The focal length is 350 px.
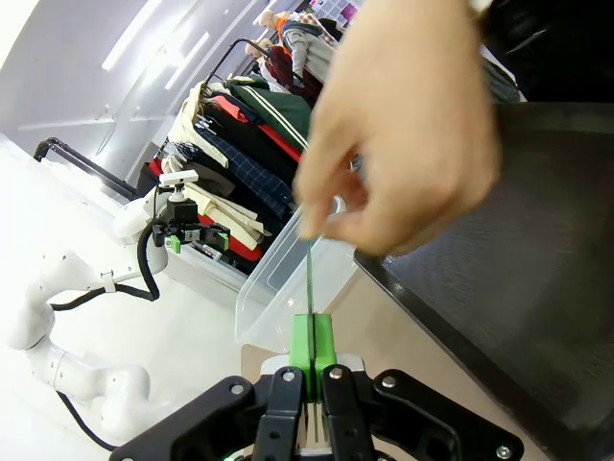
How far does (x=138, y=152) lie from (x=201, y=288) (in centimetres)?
415.6

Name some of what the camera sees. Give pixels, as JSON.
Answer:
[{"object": "PCB", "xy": [309, 274]}]

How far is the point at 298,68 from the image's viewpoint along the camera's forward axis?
102.03 inches

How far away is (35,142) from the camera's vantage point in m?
2.045

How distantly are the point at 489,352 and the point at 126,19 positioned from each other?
3215mm

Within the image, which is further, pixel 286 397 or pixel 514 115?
pixel 514 115

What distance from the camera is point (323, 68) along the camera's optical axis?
2.638 meters

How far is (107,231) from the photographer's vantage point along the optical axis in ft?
5.346

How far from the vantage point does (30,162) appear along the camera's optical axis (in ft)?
5.041

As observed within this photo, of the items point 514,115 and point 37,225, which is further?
point 37,225

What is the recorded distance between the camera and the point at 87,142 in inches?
121.44

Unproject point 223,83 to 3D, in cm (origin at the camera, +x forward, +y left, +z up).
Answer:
(163.6, 43.8, 80.5)

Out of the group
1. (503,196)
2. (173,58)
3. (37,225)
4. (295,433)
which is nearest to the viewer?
(295,433)

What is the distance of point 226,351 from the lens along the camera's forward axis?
1.891m

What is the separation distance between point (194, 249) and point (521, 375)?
7.012 ft

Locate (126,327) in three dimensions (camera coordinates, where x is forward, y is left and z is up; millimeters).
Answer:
(1747, 1035, -507)

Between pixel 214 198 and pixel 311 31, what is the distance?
1766 mm

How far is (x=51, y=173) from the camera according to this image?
1.625 meters
